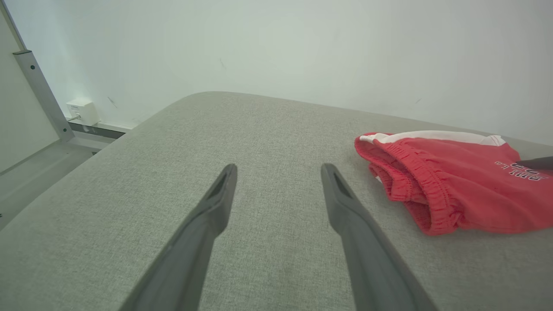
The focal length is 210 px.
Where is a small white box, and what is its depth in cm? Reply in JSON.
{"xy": [81, 106], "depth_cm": 77.8}
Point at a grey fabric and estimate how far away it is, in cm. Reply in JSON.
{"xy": [83, 241], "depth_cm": 18.7}
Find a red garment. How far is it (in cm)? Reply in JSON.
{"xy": [461, 186], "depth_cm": 18.7}
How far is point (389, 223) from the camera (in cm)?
21.2
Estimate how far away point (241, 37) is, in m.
0.583
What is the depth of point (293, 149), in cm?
29.8
